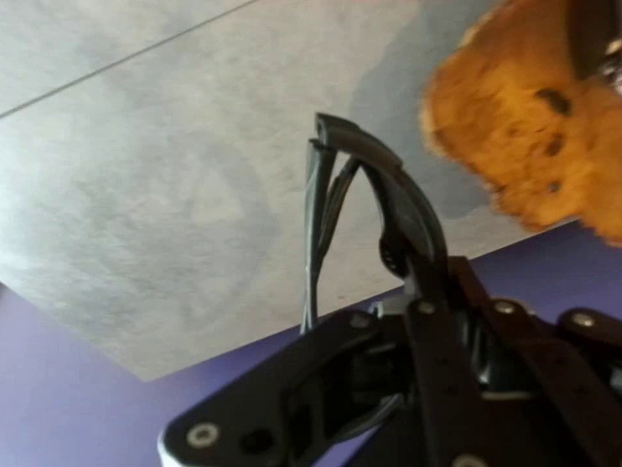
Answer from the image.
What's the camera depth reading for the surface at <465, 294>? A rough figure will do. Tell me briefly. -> Its depth is about 14 cm.
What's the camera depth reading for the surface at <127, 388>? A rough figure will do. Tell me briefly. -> Its depth is about 41 cm.
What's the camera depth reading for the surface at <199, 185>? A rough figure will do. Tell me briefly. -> Its depth is about 28 cm.
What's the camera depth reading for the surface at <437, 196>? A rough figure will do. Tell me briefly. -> Its depth is about 30 cm.
